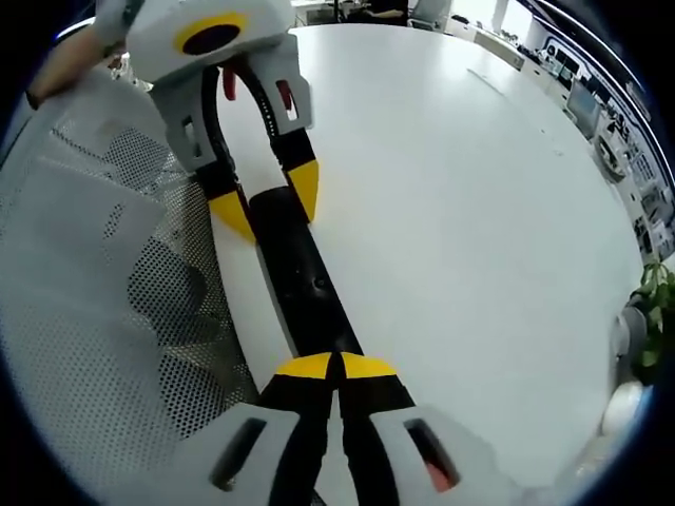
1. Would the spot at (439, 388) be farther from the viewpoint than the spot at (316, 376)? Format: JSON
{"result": true}
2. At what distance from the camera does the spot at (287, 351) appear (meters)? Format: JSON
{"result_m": 0.137}
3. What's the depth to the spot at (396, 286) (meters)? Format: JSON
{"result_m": 0.152}
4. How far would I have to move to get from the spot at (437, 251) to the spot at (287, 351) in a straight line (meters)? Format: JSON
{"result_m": 0.133}
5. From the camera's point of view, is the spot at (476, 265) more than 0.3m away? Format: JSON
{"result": false}
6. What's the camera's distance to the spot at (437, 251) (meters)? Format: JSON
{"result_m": 0.161}
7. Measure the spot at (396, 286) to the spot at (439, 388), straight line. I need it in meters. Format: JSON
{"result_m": 0.084}
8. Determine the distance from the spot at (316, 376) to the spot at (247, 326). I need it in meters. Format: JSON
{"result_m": 0.083}
